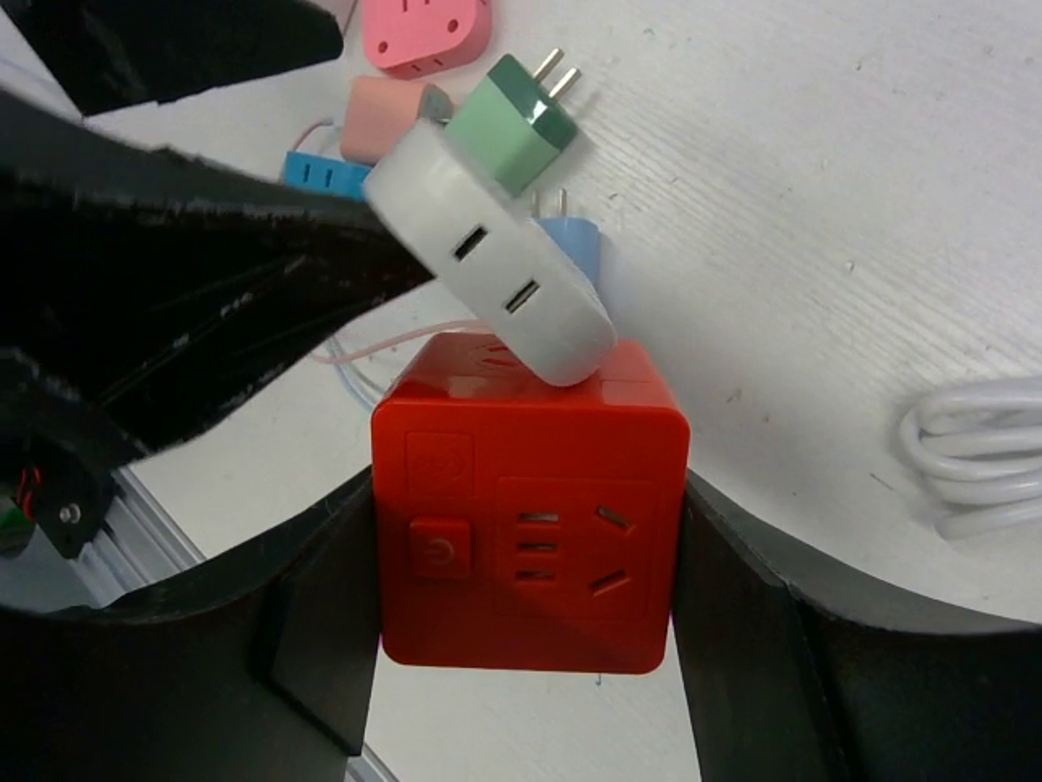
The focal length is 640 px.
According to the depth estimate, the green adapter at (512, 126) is 27.0 cm from the camera.
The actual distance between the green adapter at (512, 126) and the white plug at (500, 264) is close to 18.7 cm.
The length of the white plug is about 5.2 cm.
